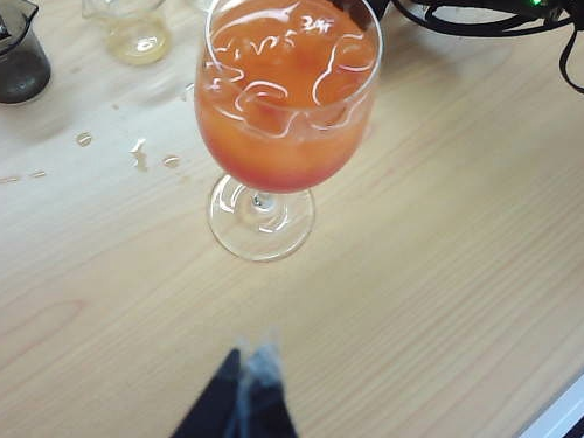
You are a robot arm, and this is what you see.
The side offset from the fingertips to the goblet at (287, 87) works out to 0.5 centimetres right.
Along where the gripper points, the separation between its tips and the goblet at (287, 87) is 12.2 centimetres.
Relative to where the jaws point in the wrist view, the goblet at (287, 87) is 0.7 centimetres up.
